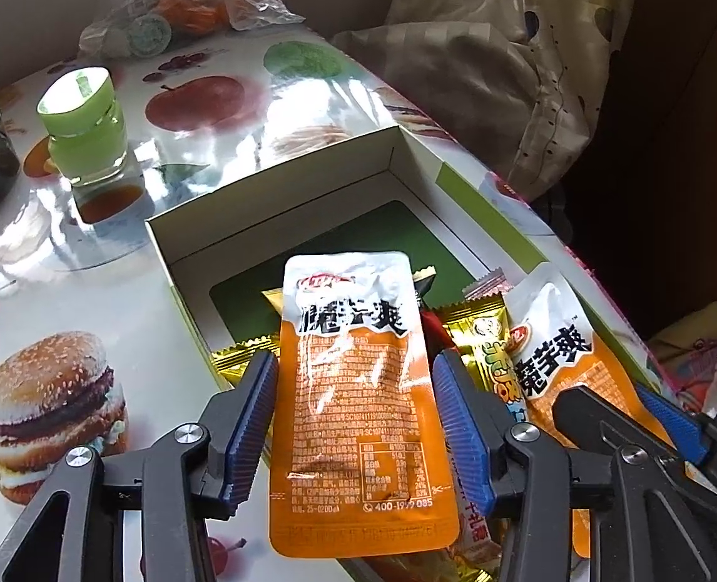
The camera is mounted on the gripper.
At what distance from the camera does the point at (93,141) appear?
It's 17.9 cm away.
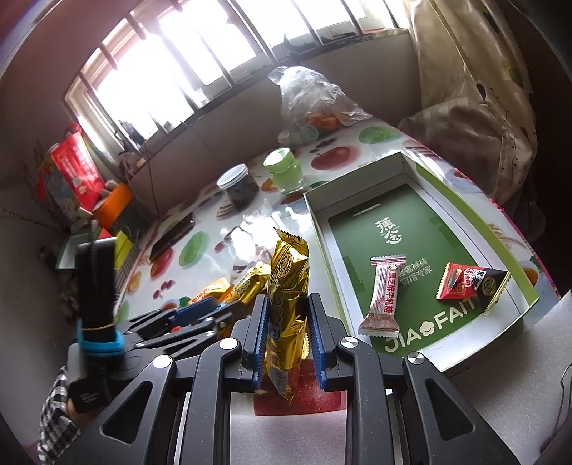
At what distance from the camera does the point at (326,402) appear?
It's 14.1 cm away.
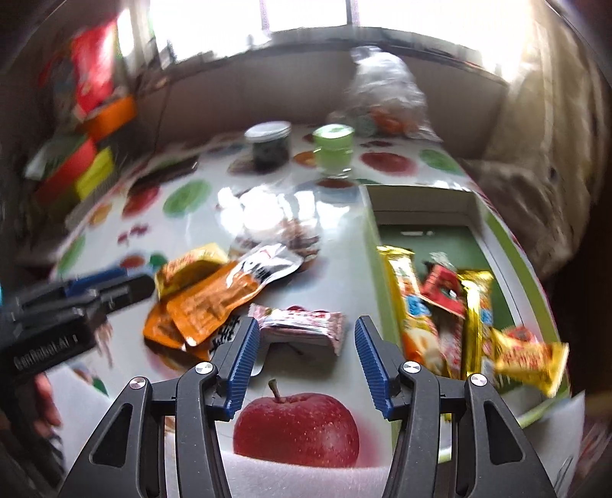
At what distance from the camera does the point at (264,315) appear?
It's 16.8 cm away.
